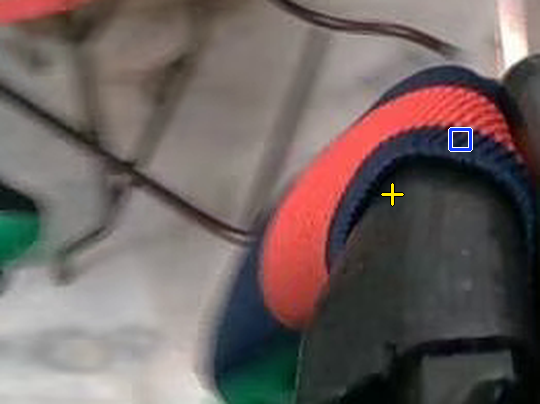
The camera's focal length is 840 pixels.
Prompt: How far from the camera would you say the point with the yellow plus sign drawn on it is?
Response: 6.6 centimeters

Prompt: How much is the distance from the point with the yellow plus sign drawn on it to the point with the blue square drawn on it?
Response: 0.8 centimeters

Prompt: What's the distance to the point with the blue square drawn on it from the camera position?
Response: 6.7 centimeters

